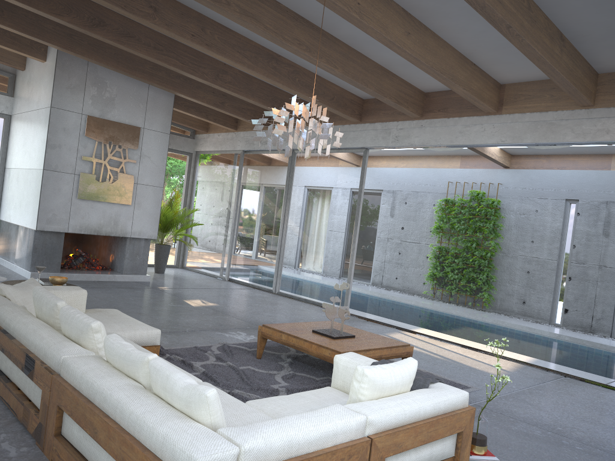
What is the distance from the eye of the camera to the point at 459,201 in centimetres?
1175

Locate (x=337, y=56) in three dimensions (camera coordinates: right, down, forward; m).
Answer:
(0.36, -2.12, 6.50)

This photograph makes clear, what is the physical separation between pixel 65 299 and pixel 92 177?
4.27 m

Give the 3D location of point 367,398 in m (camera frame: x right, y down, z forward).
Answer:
(0.32, 0.89, 2.82)

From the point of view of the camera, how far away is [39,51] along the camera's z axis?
27.6ft

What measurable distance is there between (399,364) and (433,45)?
405 cm

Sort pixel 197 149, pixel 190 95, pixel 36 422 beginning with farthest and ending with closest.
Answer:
pixel 197 149
pixel 190 95
pixel 36 422

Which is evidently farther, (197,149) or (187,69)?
(197,149)

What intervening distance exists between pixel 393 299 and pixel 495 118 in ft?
19.0

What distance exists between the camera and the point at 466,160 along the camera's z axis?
12.1m

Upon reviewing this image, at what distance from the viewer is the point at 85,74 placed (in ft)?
27.8

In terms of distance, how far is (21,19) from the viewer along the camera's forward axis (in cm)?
724

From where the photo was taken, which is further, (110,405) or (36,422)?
(36,422)

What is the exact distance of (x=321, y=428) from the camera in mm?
2320

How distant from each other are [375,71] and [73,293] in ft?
15.0

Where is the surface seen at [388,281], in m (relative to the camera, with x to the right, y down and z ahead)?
(2.03, 1.28, 13.31)

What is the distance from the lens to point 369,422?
254 centimetres

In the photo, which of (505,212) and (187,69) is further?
(505,212)

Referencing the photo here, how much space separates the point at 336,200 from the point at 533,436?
566 cm

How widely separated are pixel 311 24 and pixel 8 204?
6507 millimetres

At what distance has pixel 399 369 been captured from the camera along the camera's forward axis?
299 centimetres

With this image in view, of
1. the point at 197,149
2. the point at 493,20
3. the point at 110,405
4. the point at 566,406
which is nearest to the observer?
the point at 110,405

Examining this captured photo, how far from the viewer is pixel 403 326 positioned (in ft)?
26.8
